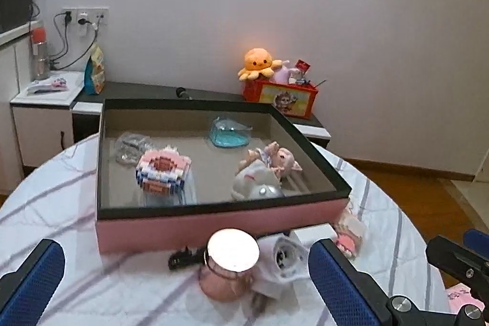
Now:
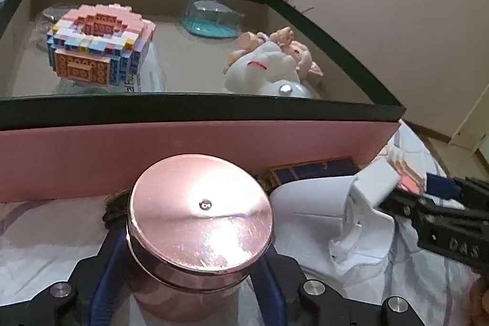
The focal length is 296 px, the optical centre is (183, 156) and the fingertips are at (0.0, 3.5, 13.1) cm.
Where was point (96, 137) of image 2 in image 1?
[168, 223]
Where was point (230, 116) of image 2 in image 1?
[230, 212]
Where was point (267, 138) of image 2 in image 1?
[251, 220]
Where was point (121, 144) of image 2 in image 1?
[179, 225]
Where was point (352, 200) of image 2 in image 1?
[292, 246]
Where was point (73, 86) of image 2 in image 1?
[152, 197]
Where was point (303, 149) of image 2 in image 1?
[273, 223]
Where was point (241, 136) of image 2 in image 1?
[237, 220]
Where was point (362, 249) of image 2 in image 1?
[300, 271]
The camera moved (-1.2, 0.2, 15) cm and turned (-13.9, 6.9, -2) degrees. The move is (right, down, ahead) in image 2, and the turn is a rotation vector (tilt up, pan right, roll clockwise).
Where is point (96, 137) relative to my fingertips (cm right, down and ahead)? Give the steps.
Same point in image 1: (168, 223)
Lens distortion: too large to triangulate
Estimated depth ≈ 11.1 cm
Right of the camera = (x - centre x) * depth / focal length = (96 - 183) * 11.1 / 296 = -3.3 cm
Down from the camera = (y - centre y) * depth / focal length = (137 - 156) * 11.1 / 296 = -0.7 cm
From the fingertips = (right, down, depth) - fingertips = (-3.3, -0.7, 11.1) - (0.0, 3.5, 13.1) = (-3.3, -4.2, -2.0) cm
Would closing now pinch that exact spot? no
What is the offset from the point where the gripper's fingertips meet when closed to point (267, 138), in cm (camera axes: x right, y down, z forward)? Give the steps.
Same point in image 1: (251, 220)
Lens distortion: small
With the camera's turn undone = (251, 220) rotated by (13.9, -6.9, 2) degrees = (212, 148)
Disparity in x = 212 - 267 = -55 px
Pixels from centre = 212 - 183 = 29 px
Depth = (focal length * move right - pixels from centre * move ahead) / disparity = (296 * (-1.2) - 29 * 15) / (-55) = (-355.2 - 435) / (-55) = -790.2 / (-55) = 14.4 cm
Right of the camera = (x - centre x) * depth / focal length = (267 - 183) * 14.4 / 296 = 4.1 cm
Down from the camera = (y - centre y) * depth / focal length = (138 - 156) * 14.4 / 296 = -0.9 cm
From the fingertips = (right, down, depth) - fingertips = (4.1, -0.9, 14.4) - (0.0, 3.5, 13.1) = (4.1, -4.4, 1.3) cm
Would closing now pinch that exact spot? no
